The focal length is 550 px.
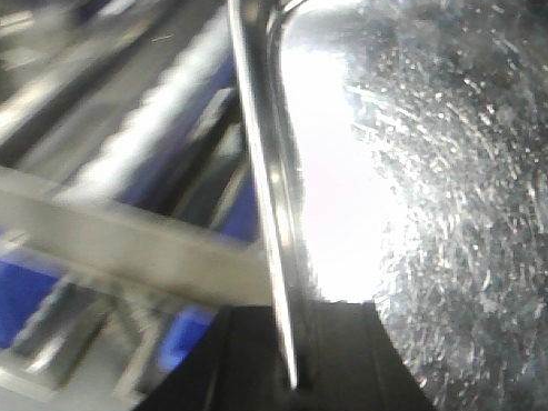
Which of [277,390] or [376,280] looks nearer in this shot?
[277,390]

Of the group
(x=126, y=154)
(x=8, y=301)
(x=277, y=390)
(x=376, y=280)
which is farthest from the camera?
(x=8, y=301)

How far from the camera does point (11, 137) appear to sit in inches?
14.92

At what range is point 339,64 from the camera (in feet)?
0.568

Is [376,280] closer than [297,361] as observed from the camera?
No

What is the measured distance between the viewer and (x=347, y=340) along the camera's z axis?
0.090 m

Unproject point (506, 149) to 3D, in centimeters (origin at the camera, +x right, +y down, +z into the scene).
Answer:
(7.2, -1.7, 16.9)

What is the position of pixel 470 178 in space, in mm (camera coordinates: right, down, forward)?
(59, -8, 163)

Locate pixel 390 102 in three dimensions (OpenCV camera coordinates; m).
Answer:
(0.035, -0.031, 0.163)

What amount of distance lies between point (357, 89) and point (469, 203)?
4.8 cm

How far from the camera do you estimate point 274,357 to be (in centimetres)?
9.1

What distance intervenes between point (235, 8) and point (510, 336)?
12.9cm

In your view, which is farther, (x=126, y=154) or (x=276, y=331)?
(x=126, y=154)

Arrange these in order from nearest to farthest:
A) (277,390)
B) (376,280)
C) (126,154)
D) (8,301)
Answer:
(277,390)
(376,280)
(126,154)
(8,301)

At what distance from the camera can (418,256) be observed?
155mm

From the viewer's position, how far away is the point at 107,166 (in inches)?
14.55

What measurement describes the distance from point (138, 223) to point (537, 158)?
0.240 m

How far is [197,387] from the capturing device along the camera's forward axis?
3.15 inches

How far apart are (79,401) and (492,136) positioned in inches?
41.37

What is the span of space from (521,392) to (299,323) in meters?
0.086

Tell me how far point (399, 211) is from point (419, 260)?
0.049 ft

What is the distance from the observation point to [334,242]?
15.3 cm

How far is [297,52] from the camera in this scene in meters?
0.180
